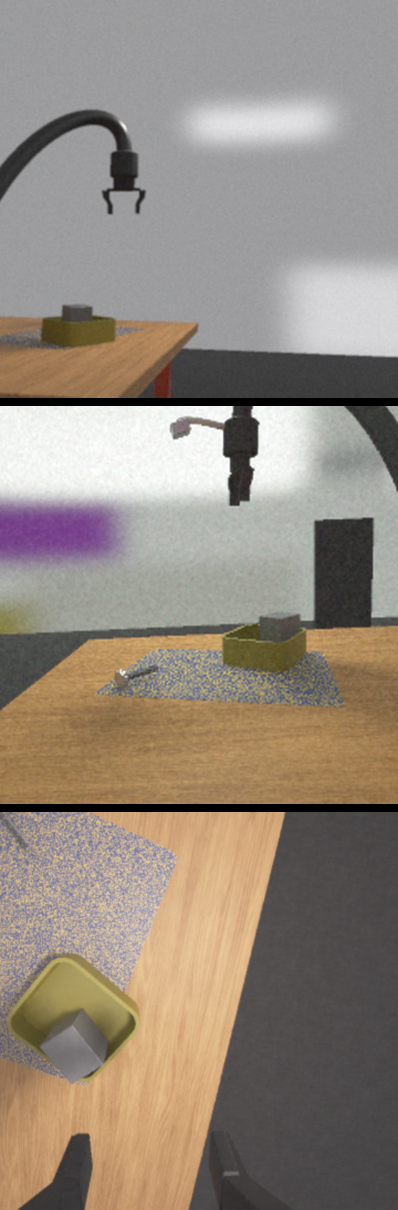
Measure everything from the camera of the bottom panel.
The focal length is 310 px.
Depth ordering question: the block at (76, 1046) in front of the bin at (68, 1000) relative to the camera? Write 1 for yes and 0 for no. 1
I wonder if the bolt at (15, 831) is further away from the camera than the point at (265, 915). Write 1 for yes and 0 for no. 0
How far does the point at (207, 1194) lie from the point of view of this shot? about 1654 mm
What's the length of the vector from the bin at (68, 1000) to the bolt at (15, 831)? about 221 mm
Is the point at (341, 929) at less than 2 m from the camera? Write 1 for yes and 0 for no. 1
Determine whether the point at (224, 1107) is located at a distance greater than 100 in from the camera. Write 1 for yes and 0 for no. 0
